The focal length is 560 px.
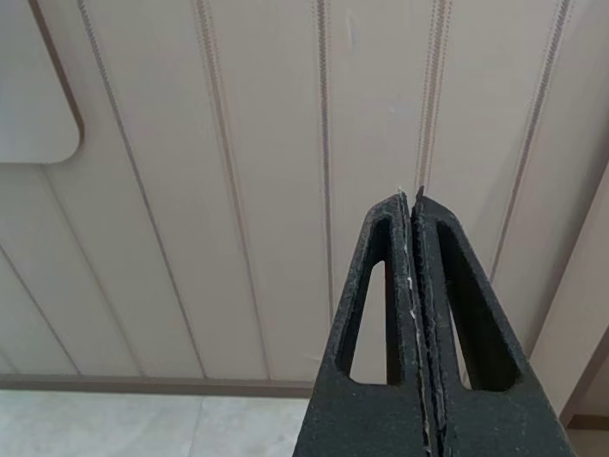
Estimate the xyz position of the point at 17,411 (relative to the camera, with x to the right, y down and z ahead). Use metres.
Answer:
(-0.565, 0.363, 1.178)

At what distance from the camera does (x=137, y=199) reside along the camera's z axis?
78.7 centimetres

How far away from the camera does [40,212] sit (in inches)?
32.49

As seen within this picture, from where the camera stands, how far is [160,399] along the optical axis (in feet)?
3.79

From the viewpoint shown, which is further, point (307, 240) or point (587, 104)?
point (307, 240)

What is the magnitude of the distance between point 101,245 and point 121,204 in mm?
99

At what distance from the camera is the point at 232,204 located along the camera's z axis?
2.556 ft

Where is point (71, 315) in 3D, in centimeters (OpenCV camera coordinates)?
(-39.2, 14.8, 100.4)

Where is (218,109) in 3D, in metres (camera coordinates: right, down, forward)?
(-0.097, -0.139, 0.669)

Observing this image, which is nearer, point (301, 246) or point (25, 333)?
point (301, 246)

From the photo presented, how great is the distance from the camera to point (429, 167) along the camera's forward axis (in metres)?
0.70

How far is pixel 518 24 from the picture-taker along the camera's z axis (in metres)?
0.56

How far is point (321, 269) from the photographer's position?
0.86m

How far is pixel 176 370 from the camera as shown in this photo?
111.5 cm

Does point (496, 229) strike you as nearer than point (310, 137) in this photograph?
No

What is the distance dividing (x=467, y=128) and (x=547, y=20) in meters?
0.15

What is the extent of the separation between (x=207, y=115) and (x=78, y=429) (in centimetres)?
76.2

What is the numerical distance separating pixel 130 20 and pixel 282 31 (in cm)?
15.5

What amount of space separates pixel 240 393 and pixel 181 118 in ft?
2.12

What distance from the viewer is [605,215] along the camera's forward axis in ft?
2.08

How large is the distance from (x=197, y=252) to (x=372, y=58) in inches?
15.89

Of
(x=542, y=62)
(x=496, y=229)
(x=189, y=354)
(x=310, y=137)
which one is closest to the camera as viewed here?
(x=542, y=62)

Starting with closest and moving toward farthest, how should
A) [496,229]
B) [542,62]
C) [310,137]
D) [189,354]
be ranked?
[542,62] < [310,137] < [496,229] < [189,354]
